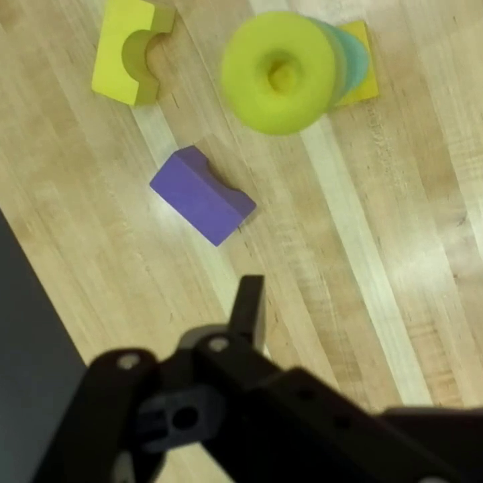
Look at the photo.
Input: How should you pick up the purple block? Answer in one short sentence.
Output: Close your gripper across its narrower width and lift it straight up.
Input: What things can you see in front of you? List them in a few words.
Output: Toy blocks, stacked toy pieces, wooden surface, black gripper
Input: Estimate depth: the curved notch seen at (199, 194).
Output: 39.1 centimeters.
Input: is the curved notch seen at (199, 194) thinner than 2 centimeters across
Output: No.
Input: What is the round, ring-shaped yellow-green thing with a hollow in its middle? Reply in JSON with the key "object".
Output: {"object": "toy ring"}
